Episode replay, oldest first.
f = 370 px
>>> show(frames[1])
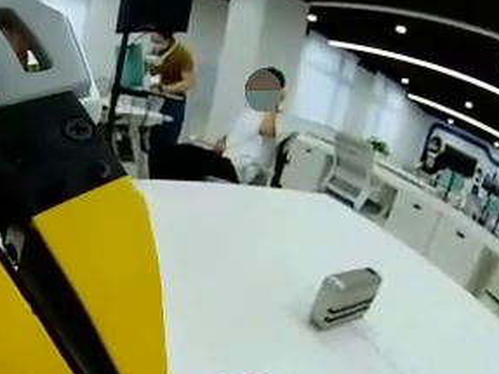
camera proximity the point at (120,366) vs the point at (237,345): The point at (120,366).
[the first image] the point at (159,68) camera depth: 94.3 inches.
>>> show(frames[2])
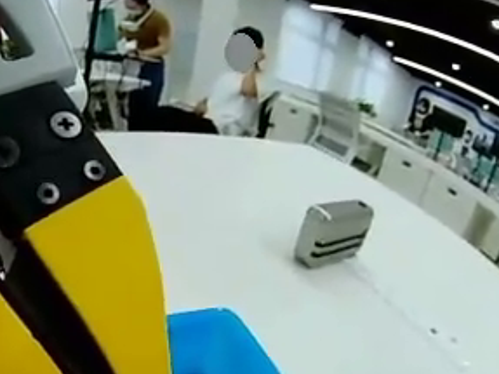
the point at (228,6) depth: 139.5 inches.
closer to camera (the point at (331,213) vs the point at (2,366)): The point at (2,366).
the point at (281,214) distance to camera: 20.8 inches.
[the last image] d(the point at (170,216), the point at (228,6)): 144.7 inches.
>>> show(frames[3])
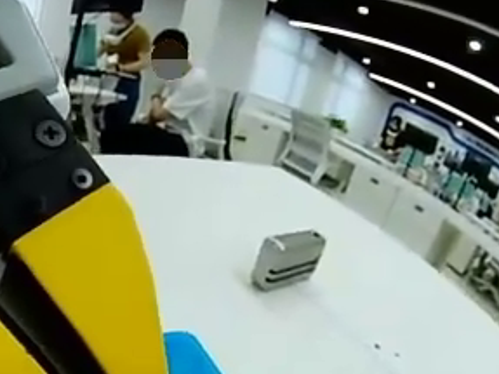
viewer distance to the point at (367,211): 104.0 inches.
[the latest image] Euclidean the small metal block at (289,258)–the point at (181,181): 14.9 inches.
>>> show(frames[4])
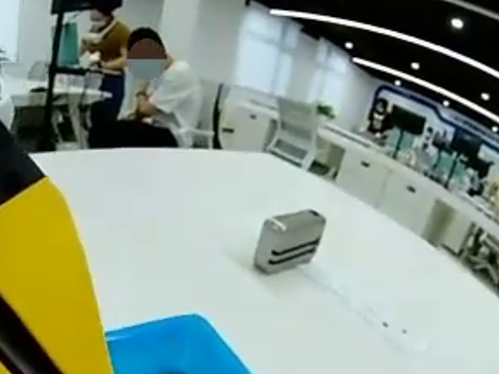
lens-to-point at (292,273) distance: 18.6 inches.
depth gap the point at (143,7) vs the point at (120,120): 90.0 inches.
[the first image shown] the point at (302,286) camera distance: 20.9 inches.
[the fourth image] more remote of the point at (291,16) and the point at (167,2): The point at (291,16).
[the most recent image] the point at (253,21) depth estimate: 194.4 inches.
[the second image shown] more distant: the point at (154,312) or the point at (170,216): The point at (170,216).
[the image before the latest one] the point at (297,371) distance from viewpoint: 12.9 inches.
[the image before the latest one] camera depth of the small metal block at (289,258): 17.8 inches.
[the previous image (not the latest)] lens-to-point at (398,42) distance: 175.3 inches.
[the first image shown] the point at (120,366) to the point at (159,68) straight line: 100.4 inches.
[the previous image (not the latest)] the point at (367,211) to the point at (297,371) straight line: 96.7 inches.
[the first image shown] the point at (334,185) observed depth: 118.6 inches.
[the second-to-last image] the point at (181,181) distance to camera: 30.1 inches.
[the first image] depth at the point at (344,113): 217.5 inches.
